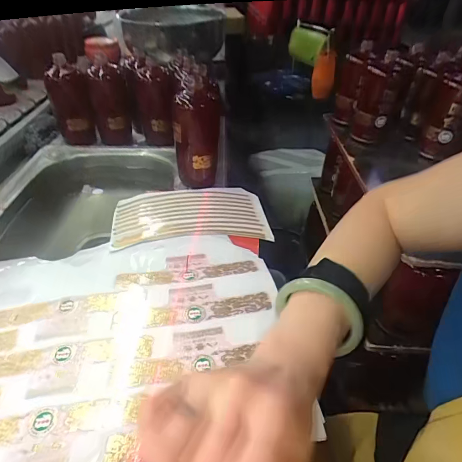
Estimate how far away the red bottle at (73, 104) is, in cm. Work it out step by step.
Opposite edges: (59, 52), (78, 145)
True size ≈ 21.2 cm
Size in the image = √((78 − 59)² + (145 − 52)²) = 95 px
Focal length ≈ 350 px
Distance from the camera = focal length × true size / size in the image = 350 × 21.2 / 95 = 78.1 cm
